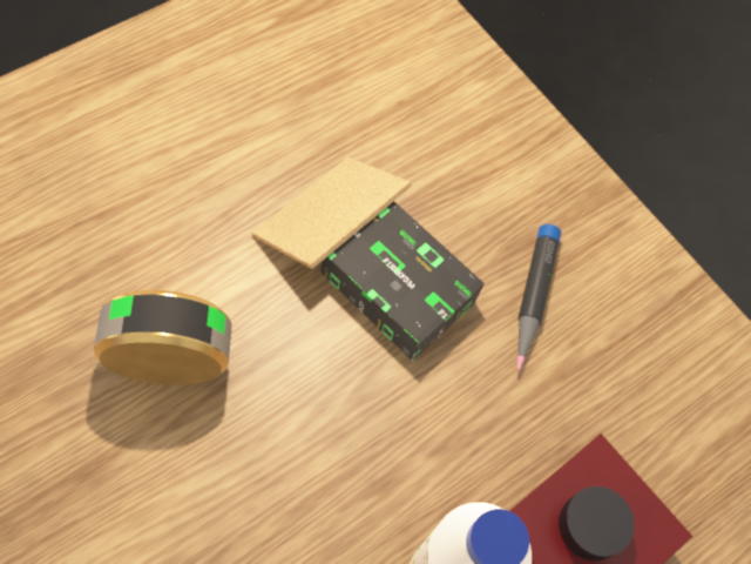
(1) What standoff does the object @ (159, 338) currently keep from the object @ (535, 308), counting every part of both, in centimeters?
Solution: 20.2
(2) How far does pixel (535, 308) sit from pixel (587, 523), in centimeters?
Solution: 16.5
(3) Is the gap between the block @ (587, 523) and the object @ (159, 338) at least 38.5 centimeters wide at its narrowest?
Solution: No.
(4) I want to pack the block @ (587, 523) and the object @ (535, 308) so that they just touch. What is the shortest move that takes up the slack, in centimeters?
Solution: 6.8
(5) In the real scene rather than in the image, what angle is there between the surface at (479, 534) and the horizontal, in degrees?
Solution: 0
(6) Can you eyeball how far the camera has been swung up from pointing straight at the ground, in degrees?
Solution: 26
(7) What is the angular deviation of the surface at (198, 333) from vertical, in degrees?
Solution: 53
